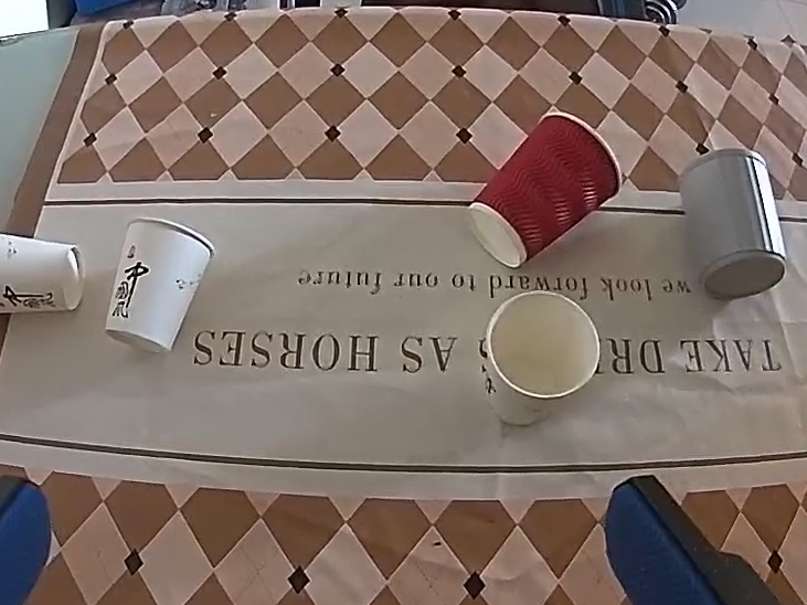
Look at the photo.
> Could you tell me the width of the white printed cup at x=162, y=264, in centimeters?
6.3
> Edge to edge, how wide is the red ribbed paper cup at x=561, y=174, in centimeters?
7.5
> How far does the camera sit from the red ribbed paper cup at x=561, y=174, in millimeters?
510
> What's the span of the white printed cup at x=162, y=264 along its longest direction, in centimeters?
10.0
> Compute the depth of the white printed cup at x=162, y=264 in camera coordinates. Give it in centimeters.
51.3
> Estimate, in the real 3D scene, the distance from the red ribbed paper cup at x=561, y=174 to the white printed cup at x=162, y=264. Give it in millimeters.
320
